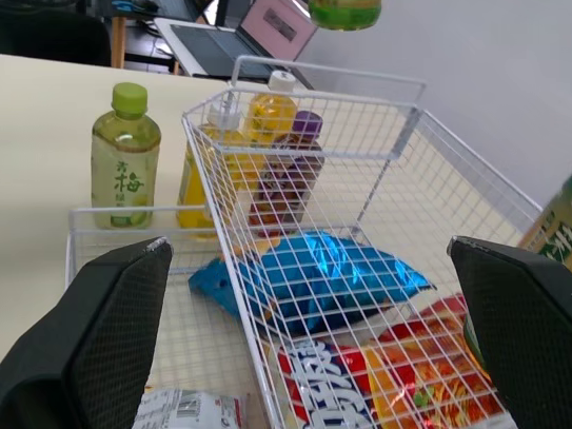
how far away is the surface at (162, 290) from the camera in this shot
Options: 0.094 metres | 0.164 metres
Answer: 0.094 metres
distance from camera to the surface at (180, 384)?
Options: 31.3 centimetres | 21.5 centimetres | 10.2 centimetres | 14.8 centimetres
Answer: 31.3 centimetres
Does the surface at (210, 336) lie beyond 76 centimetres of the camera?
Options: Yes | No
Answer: No
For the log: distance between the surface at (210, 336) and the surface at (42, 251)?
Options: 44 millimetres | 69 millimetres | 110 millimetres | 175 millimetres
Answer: 175 millimetres
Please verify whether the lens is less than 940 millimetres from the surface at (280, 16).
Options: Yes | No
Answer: No
